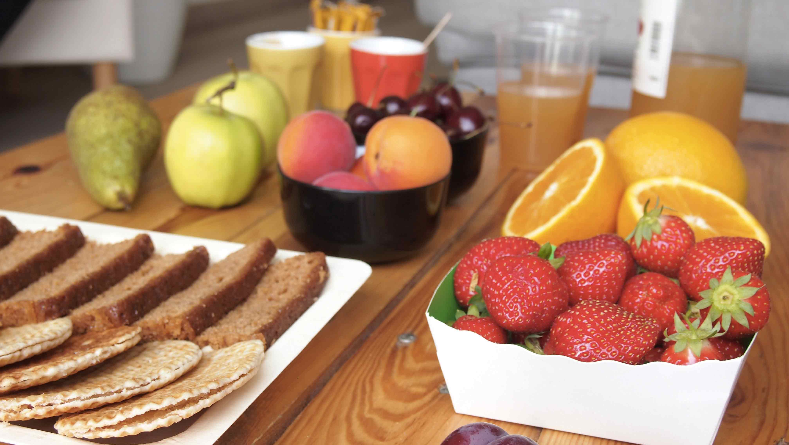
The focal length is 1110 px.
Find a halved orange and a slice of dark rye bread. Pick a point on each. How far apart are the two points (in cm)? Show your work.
Halved orange: pixel (690, 208), depth ≈ 60.1 cm
Slice of dark rye bread: pixel (208, 295), depth ≈ 52.7 cm
Difference in the image plane ≈ 25.3 cm
Depth difference = 60.1 - 52.7 = 7.4 cm
Distance = sqrt(difference in the image plane^2 + depth difference^2) = sqrt(25.3^2 + 7.4^2) = 26.4 cm
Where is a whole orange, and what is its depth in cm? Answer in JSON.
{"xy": [678, 152], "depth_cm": 63.4}
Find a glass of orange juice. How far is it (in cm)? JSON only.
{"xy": [544, 82], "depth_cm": 78.1}
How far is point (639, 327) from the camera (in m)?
0.452
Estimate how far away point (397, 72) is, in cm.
82.9
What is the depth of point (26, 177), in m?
0.736
